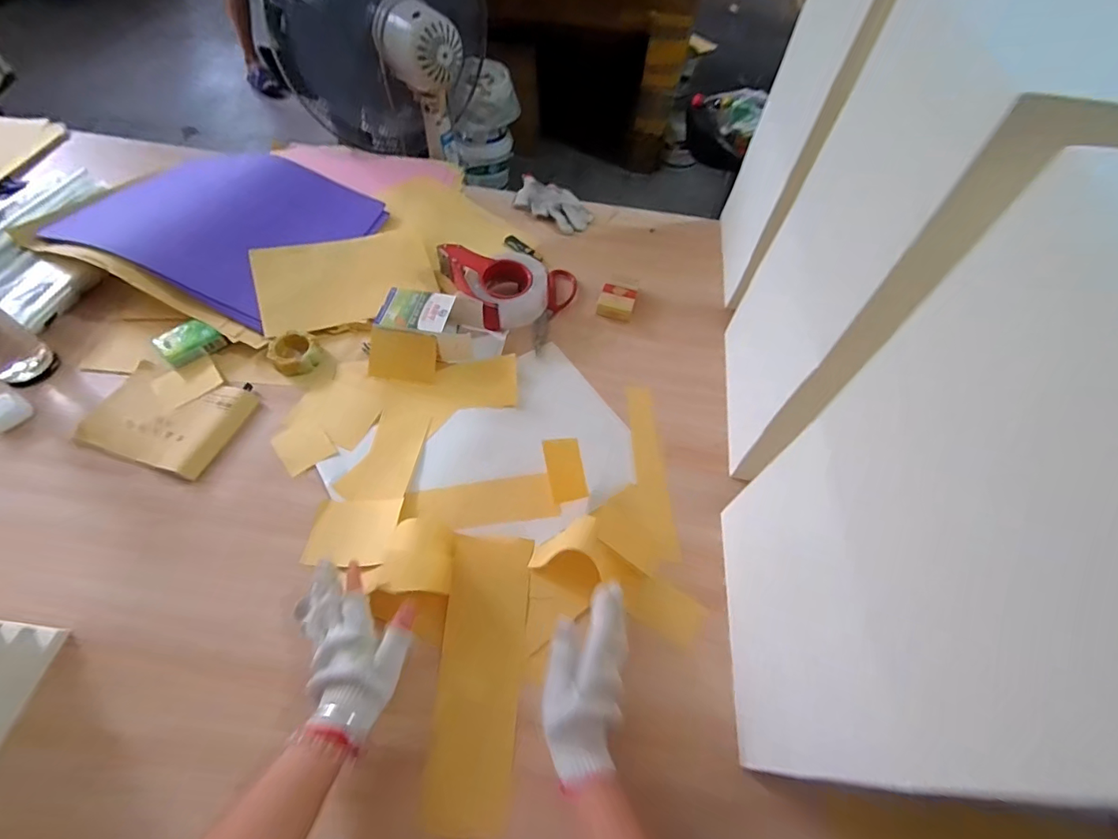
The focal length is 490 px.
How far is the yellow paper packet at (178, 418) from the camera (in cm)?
64.2
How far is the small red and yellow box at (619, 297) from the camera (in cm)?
81.2
